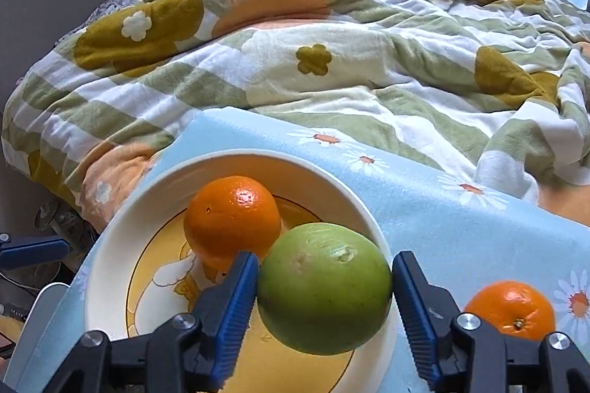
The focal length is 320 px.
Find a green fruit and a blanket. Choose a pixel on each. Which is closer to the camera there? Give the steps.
Green fruit: pixel (323, 279), depth: about 10.0 cm
Blanket: pixel (414, 54), depth: about 54.4 cm
Depths: 10.0 < 54.4
Closer to the camera: green fruit
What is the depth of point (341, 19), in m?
0.660
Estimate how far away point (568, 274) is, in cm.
17.4
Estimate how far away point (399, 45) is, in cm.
54.7
